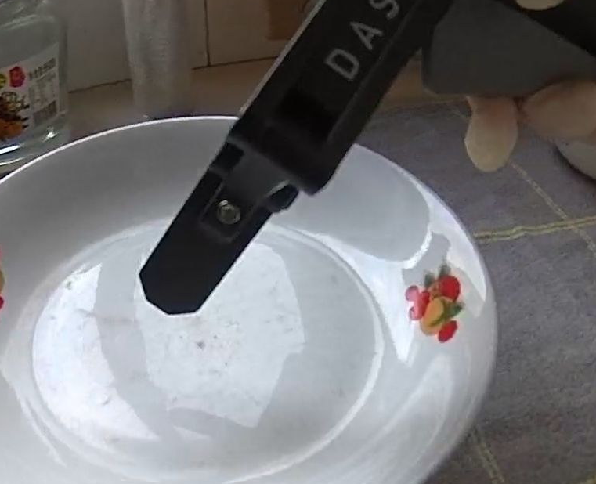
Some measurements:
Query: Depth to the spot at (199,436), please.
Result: Roughly 152 millimeters from the viewpoint.
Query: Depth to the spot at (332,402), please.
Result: Roughly 162 millimeters from the viewpoint.
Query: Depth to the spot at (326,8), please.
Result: Roughly 101 millimeters from the viewpoint.
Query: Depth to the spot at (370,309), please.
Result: Roughly 183 millimeters from the viewpoint.
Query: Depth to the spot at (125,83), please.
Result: Roughly 476 millimeters from the viewpoint.
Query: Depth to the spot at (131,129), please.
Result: Roughly 212 millimeters from the viewpoint.
